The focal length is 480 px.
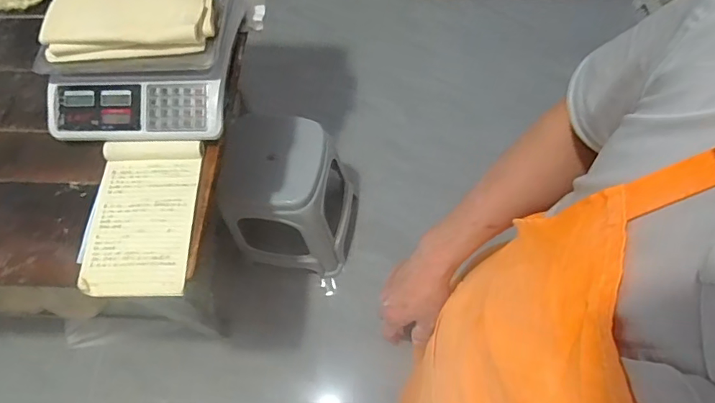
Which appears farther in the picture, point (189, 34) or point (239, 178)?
point (239, 178)

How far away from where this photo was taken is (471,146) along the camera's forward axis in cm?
190.5

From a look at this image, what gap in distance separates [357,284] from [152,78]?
0.951 m

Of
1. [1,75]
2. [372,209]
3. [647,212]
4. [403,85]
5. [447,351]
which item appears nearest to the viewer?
[647,212]

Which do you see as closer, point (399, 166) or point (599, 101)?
point (599, 101)

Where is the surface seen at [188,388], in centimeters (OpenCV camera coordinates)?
(-50.7, 56.1, 145.0)

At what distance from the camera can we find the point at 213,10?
89.2 centimetres

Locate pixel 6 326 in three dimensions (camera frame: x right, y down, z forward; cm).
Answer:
(-110.1, 39.2, 152.0)

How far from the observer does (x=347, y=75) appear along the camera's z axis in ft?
6.608

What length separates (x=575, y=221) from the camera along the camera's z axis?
0.308 meters

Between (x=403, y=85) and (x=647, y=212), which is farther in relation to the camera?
(x=403, y=85)

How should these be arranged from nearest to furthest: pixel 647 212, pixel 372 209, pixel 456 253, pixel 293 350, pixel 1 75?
pixel 647 212
pixel 456 253
pixel 1 75
pixel 293 350
pixel 372 209

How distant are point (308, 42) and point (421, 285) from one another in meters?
1.793

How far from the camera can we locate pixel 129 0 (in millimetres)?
891

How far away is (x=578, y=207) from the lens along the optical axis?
308 mm

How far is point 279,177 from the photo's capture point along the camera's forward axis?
4.135 feet

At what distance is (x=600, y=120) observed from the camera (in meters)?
0.388

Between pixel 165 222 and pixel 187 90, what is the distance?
0.243 m

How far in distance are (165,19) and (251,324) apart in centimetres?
94.6

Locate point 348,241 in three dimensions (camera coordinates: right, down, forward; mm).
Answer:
(-31, 136, 1649)

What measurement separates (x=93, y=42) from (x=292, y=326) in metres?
0.981

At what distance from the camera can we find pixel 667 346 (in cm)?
21.7

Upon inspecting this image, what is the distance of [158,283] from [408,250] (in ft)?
3.390
